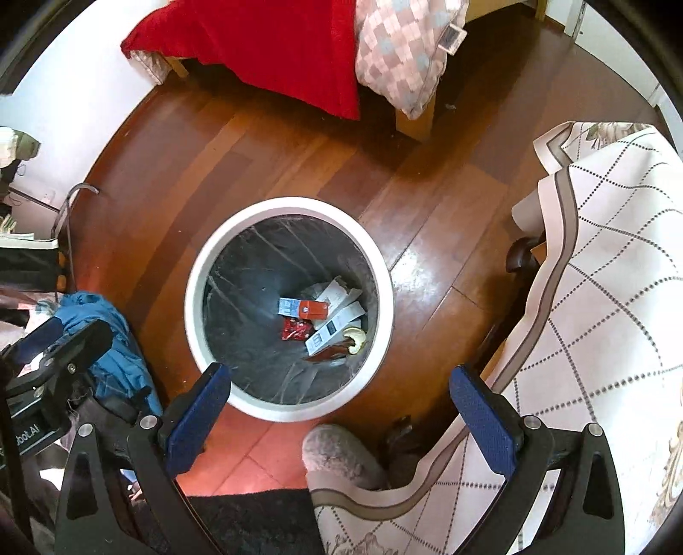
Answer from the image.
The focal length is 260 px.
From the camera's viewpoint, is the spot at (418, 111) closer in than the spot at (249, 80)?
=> Yep.
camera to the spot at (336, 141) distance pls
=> Estimated at 606 mm.
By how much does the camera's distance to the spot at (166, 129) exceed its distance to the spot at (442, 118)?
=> 225 mm more distance.
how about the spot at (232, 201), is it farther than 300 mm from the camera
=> Yep.
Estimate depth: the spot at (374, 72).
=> Close to 345 mm.
